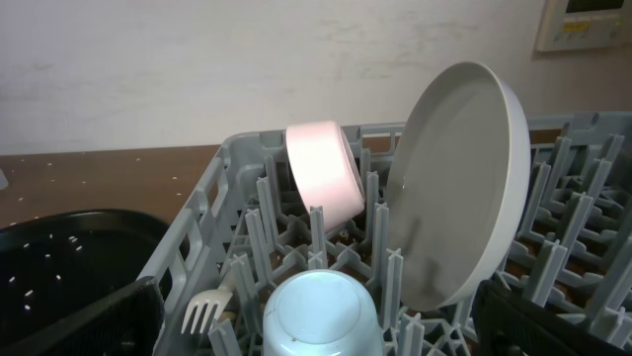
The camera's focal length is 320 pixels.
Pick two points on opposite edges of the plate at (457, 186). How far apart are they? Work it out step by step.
Physical span: about 17.3 cm
Edge pixels: (426, 309), (487, 68)
Apparent span = sqrt((487 - 426)^2 + (309 - 68)^2) = 249 px
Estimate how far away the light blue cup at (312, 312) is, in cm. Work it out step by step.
Physical span: about 5.7 cm
Edge pixels: (265, 312), (375, 312)
Apparent span = 375 - 265 = 110 px
Distance from the camera = focal length * physical span / apparent span = 320 * 5.7 / 110 = 16.6 cm
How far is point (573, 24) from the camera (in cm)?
51.1
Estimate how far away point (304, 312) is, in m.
0.16
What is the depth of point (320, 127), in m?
0.31
